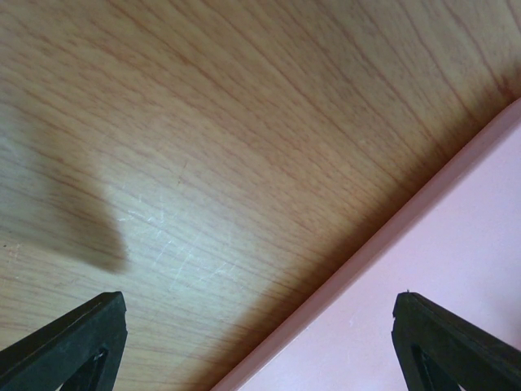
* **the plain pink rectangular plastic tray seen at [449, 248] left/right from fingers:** 3.6 in to the right
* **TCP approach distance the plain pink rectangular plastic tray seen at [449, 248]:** 2.2 in
